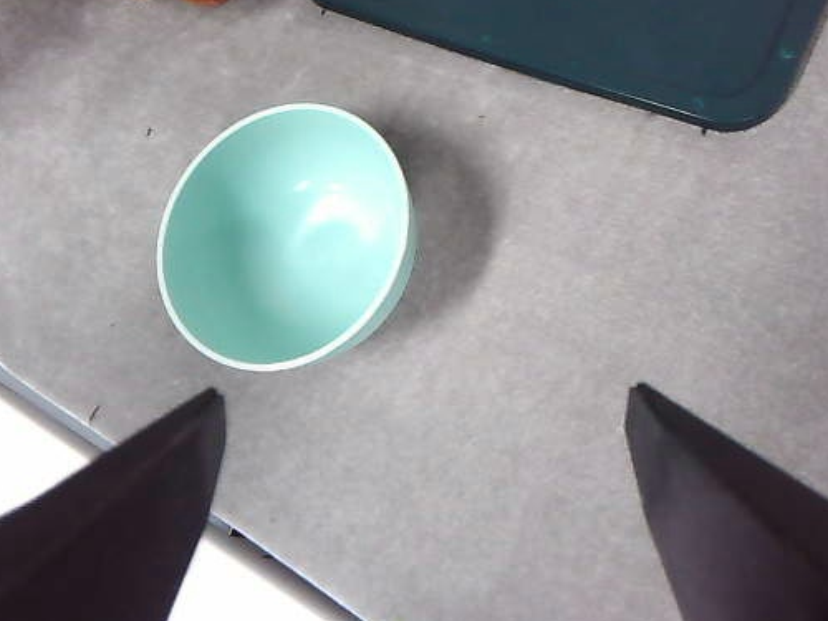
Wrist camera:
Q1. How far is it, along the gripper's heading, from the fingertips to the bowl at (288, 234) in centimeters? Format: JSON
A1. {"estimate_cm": 24.4}

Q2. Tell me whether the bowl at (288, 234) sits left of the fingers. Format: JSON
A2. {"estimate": true}

